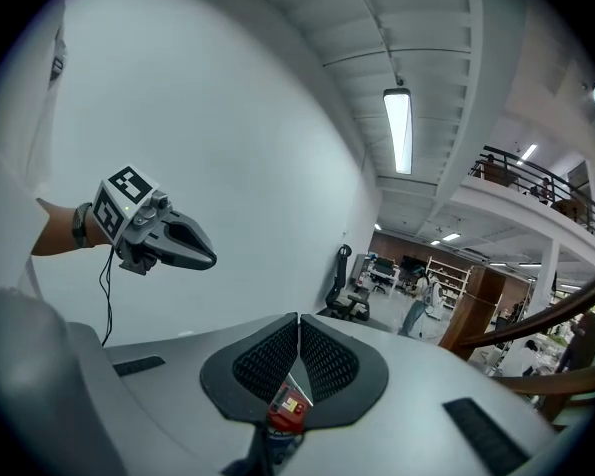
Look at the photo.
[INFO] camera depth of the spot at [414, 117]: 1.03 meters
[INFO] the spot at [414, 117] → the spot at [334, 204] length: 1.24 meters
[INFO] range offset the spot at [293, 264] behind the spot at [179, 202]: 0.74 meters
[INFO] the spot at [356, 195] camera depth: 1.94 meters
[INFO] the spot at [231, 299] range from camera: 0.87 meters
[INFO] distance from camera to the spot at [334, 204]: 1.53 meters
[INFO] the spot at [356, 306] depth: 1.64 meters
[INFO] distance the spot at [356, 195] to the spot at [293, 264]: 1.33 meters
